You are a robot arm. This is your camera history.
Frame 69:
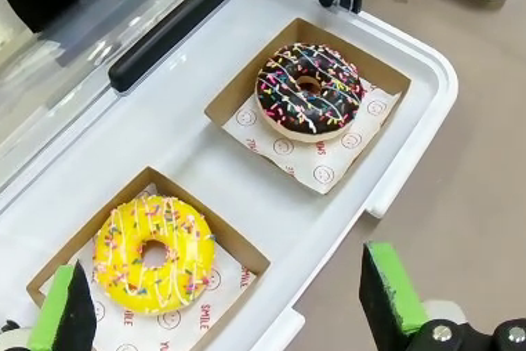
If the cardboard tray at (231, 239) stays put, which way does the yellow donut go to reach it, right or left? Right
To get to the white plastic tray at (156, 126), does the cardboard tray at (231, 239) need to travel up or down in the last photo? Up
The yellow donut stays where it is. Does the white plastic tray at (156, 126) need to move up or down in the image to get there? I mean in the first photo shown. Down
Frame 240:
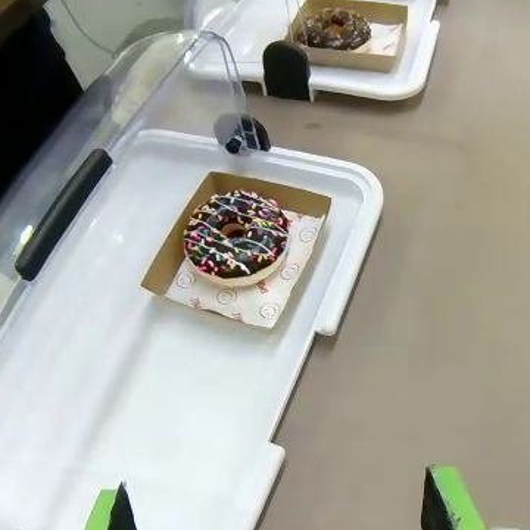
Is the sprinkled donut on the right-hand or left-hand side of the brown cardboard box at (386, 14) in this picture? Left
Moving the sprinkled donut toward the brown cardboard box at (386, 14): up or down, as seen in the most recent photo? Up
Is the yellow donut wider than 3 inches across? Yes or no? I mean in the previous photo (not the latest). Yes
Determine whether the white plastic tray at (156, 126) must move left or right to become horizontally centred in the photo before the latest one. Right
